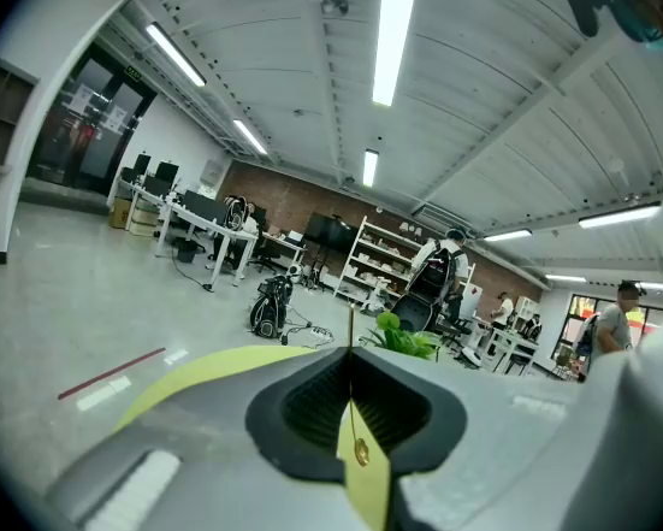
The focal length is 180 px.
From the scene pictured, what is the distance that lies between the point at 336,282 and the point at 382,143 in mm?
3020

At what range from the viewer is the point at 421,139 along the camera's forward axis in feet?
6.594

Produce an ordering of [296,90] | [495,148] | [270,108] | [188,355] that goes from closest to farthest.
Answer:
1. [188,355]
2. [495,148]
3. [296,90]
4. [270,108]

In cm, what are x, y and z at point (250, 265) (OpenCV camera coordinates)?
(-168.2, 1.3, 364.6)

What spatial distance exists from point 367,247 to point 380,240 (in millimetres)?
354

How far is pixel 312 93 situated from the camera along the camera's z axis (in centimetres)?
190.0

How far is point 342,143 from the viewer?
2937 mm

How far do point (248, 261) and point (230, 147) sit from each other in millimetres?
3511

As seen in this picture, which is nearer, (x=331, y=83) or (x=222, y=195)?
(x=331, y=83)

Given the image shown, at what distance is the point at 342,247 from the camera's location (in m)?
4.317

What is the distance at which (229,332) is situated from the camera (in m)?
1.495

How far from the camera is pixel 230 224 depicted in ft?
6.385

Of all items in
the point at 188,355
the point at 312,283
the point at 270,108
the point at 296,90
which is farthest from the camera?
the point at 312,283

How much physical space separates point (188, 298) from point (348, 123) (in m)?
3.152

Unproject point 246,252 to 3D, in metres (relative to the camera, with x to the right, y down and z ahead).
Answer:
(-1.169, -0.171, 2.369)

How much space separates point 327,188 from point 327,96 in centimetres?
272.4

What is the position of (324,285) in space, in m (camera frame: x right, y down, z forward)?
(-0.171, 0.486, 4.280)

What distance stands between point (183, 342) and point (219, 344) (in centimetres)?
28.1

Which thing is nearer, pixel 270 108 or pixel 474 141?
pixel 474 141

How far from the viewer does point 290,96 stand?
208.1cm

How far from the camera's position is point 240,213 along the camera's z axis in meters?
2.014

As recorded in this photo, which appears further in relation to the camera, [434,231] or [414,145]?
[434,231]

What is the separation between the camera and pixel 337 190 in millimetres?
4469
